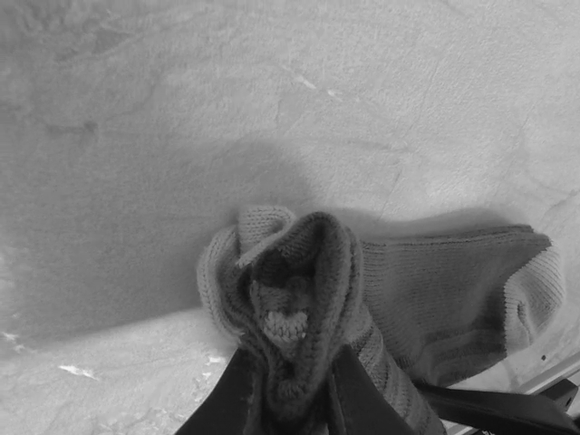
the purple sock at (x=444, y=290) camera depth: 0.149 metres
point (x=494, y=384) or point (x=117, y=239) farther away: point (x=494, y=384)
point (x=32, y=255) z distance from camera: 0.078 metres
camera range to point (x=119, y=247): 0.086 metres
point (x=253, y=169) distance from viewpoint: 0.094 metres
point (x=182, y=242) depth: 0.093 metres
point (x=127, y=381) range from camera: 0.102 metres
